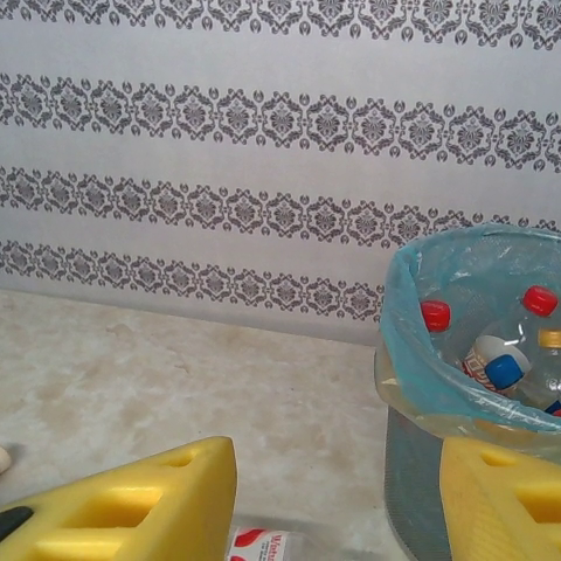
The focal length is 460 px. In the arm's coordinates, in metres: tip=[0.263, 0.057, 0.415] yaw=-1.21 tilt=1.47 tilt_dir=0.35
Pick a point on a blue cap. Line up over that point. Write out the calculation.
Blue cap: pixel (504, 373)
Going straight down, the gripper lands: below the picture
Offset right in the picture ≈ 0.162 m
Offset up in the picture ≈ 0.257 m
Picture right, in the arm's axes = (cos(yaw), sin(yaw)) = (cos(-1.21), sin(-1.21)) = (0.353, -0.936)
Picture up, in the arm's axes = (-sin(yaw), cos(yaw)) = (0.936, 0.353)
Move = offset right × picture right + offset up × picture up = 0.162 × (0.353, -0.936) + 0.257 × (0.936, 0.353) = (0.298, -0.061) m
Target = tip + move = (0.263, 0.057) + (0.298, -0.061) = (0.561, -0.004) m
Length of the move = √(0.298² + (-0.061)²) = 0.304 m
Lined up before moving (within 0.02 m)? 0.304 ≥ 0.02, so no
